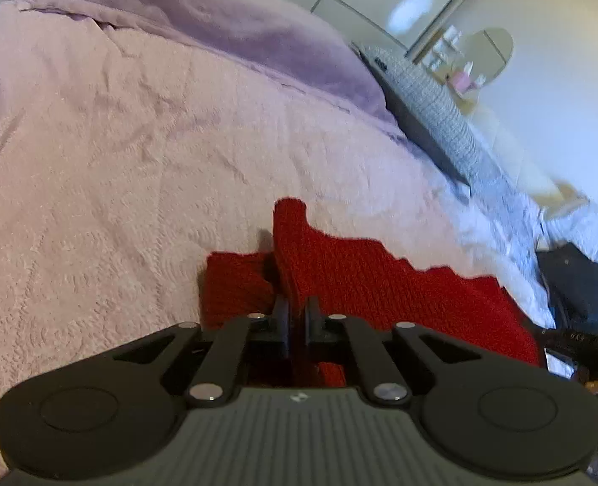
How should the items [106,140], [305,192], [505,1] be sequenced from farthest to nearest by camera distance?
[505,1]
[305,192]
[106,140]

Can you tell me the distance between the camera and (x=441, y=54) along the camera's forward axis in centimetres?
177.3

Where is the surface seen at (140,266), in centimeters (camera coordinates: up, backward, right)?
(-1.3, -15.6, -8.5)

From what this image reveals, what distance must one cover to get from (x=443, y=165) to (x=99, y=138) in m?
0.66

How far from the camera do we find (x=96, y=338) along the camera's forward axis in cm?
11.8

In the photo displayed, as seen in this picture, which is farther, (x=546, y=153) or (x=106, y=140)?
(x=546, y=153)

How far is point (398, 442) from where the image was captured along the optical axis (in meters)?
0.05

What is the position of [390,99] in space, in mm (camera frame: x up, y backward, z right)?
(306, -613, 197)

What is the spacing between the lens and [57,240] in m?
0.13

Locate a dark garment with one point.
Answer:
(578, 281)

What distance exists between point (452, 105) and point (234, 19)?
0.52 metres

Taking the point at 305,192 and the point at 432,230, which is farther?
the point at 432,230

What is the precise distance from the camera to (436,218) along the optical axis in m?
0.53

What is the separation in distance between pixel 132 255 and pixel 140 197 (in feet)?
0.16

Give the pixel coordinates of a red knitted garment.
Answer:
(372, 281)

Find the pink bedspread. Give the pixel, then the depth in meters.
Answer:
(115, 159), 0.198 meters

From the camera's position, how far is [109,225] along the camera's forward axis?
161 millimetres

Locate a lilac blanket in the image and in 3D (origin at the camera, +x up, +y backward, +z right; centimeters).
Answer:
(229, 29), at (32.3, -39.6, -10.7)

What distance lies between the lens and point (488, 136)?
4.179ft

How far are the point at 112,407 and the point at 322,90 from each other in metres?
0.58

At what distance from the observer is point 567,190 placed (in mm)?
1096
